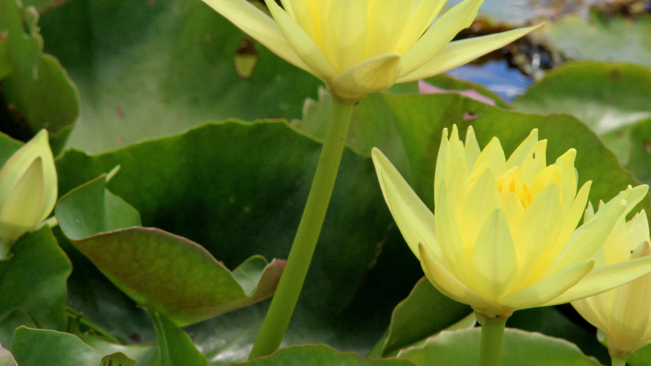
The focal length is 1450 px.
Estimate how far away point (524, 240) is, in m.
0.428
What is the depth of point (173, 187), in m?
0.627
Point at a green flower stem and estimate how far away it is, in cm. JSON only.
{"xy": [306, 233], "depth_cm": 48.5}
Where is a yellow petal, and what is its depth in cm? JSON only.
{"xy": [465, 52], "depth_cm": 47.4}
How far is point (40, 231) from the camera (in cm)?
56.9
